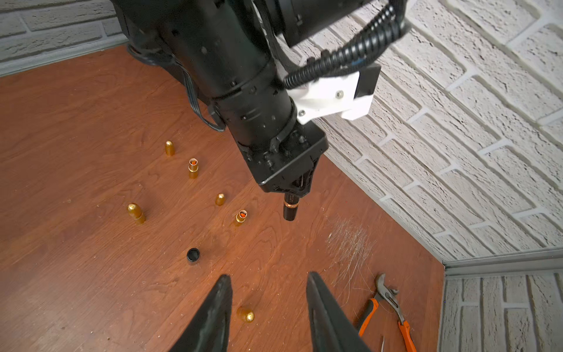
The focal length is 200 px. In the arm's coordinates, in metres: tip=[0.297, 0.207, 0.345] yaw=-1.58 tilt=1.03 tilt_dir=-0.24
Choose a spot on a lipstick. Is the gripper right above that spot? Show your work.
Lipstick: pixel (289, 210)
Going straight down, the gripper lands at: (210, 294)
Gap right in the picture ≈ 0.073 m
Gap up in the picture ≈ 0.093 m
Picture right, in the arm's axes = (cos(yaw), sin(yaw)) = (cos(-1.58), sin(-1.58)) = (-0.009, -1.000)
Picture up, in the arm's axes = (-sin(yaw), cos(yaw)) = (1.000, -0.009)
Move = gap right × picture right + gap up × picture up = 0.073 × (-0.009, -1.000) + 0.093 × (1.000, -0.009) = (0.092, -0.074) m
New position = tip + move = (0.297, 0.207) + (0.092, -0.074) = (0.389, 0.133) m
Length of the move = √(0.092² + (-0.074)²) = 0.118 m
Lined up (within 0.02 m)? 0.118 ≥ 0.02, so no
